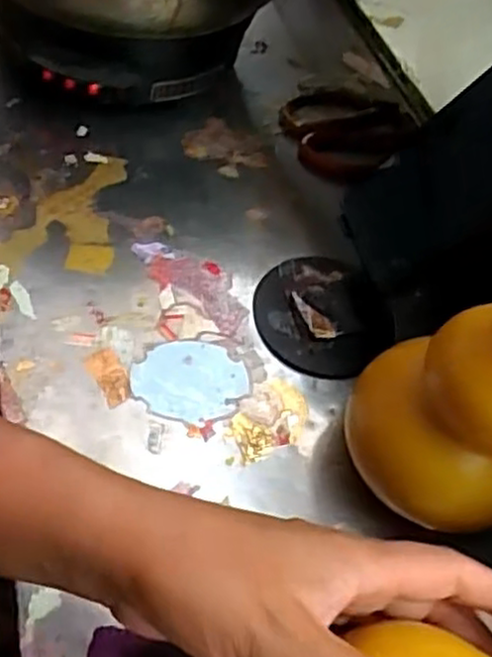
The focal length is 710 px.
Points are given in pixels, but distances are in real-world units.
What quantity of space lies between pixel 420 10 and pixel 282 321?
0.729ft

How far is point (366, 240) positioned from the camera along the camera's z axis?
41.8 centimetres

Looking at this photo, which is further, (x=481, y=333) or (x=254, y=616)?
(x=481, y=333)

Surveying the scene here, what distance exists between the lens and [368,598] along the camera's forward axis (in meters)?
0.257

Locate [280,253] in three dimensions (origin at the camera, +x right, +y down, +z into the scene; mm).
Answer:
(23, -53, 503)

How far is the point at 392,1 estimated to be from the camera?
0.476m

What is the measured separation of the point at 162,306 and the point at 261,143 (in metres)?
0.192

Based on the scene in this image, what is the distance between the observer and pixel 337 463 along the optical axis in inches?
16.88

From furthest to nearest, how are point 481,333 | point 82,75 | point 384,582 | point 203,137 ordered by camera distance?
1. point 203,137
2. point 82,75
3. point 481,333
4. point 384,582

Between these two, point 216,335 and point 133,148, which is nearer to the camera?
point 216,335

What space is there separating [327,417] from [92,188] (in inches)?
9.13

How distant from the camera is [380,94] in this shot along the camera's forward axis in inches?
24.79

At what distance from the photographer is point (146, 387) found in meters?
0.427

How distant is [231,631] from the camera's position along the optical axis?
0.225 meters

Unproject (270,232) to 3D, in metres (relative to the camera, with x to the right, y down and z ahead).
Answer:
(0.017, -0.069, 0.514)

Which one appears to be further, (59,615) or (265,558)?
(59,615)

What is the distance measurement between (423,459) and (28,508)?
208 millimetres

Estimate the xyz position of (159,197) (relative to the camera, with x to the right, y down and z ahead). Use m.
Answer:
(-0.064, -0.097, 0.519)

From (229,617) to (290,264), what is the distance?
30.1cm

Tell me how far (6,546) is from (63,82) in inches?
13.81

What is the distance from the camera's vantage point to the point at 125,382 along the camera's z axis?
0.429 metres

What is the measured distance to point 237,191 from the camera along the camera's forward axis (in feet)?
1.762

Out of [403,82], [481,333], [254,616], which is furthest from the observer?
[403,82]
